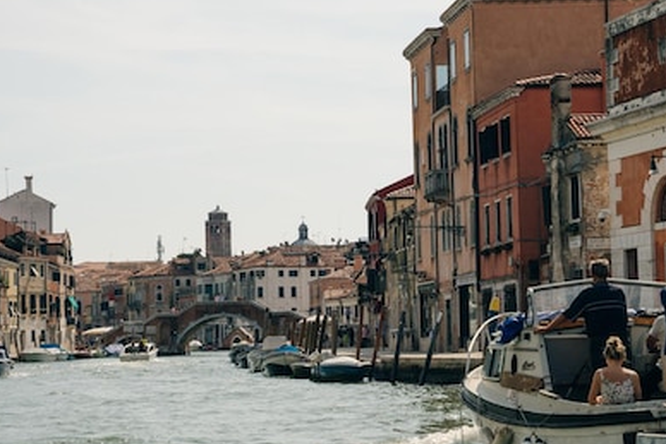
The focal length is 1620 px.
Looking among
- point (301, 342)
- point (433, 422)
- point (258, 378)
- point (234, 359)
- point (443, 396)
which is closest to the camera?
point (433, 422)

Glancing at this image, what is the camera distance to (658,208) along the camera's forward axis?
111 ft

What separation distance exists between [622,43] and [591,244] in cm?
499

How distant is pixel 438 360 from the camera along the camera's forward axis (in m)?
39.4

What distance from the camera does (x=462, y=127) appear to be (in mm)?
48823

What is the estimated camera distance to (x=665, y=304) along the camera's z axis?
15049 mm

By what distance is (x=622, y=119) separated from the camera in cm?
3463

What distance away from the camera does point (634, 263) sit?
35.1 meters

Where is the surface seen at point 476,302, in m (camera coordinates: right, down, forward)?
(4.17, 2.35, 47.08)

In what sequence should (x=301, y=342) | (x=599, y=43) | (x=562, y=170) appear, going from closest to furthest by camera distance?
(x=562, y=170), (x=599, y=43), (x=301, y=342)

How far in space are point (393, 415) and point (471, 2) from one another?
2153cm

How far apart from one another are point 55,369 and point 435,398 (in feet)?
159

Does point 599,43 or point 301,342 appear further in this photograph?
point 301,342

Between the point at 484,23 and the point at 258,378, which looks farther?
the point at 258,378

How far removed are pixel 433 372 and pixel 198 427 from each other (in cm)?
1314

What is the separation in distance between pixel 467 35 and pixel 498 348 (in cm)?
3013

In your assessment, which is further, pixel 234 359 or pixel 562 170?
pixel 234 359

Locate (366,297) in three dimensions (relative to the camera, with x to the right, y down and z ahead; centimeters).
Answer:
(148, 334, 7163)

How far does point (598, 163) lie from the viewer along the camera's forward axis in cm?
3728

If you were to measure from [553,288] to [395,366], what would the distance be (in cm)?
2489

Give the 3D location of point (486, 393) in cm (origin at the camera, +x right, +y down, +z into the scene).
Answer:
(170, 190, 1794)

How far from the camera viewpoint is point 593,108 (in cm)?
4099

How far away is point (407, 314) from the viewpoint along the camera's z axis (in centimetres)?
5992
